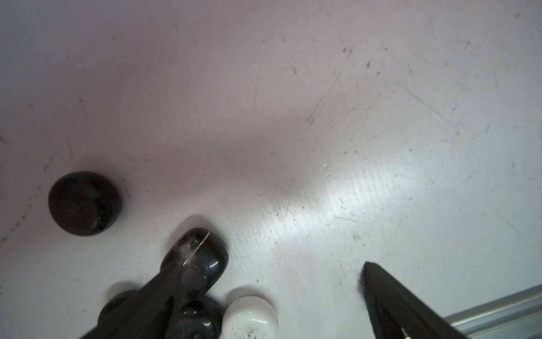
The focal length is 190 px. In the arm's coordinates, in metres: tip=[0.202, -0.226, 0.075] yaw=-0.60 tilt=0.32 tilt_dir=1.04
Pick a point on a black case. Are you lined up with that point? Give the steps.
Black case: pixel (202, 258)
Spot straight below the gripper: (273, 218)
Error right in the picture ≈ -0.055 m
Error up in the picture ≈ -0.022 m
Picture right, in the arm's axes = (cos(yaw), sin(yaw)) = (cos(-0.60), sin(-0.60)) = (0.825, -0.565)
Picture up, in the arm's axes = (-sin(yaw), cos(yaw)) = (0.565, 0.825)
Move = error right × picture right + error up × picture up = -0.055 × (0.825, -0.565) + (-0.022) × (0.565, 0.825) = (-0.058, 0.013) m
Target = tip + move = (0.202, -0.226) + (-0.058, 0.013) = (0.144, -0.213) m
Distance to move = √((-0.058)² + 0.013²) = 0.059 m
Lined up (within 0.02 m)? 0.059 ≥ 0.02, so no
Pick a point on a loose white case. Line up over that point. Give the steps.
Loose white case: pixel (249, 317)
Spot straight below the gripper: (273, 218)
Error right in the picture ≈ -0.021 m
Error up in the picture ≈ -0.072 m
Picture right, in the arm's axes = (cos(yaw), sin(yaw)) = (cos(-0.60), sin(-0.60)) = (0.825, -0.565)
Picture up, in the arm's axes = (-sin(yaw), cos(yaw)) = (0.565, 0.825)
Move = error right × picture right + error up × picture up = -0.021 × (0.825, -0.565) + (-0.072) × (0.565, 0.825) = (-0.058, -0.048) m
Target = tip + move = (0.202, -0.226) + (-0.058, -0.048) = (0.144, -0.274) m
Distance to move = √((-0.058)² + (-0.048)²) = 0.075 m
Already lined up (within 0.02 m)? 0.075 ≥ 0.02, so no
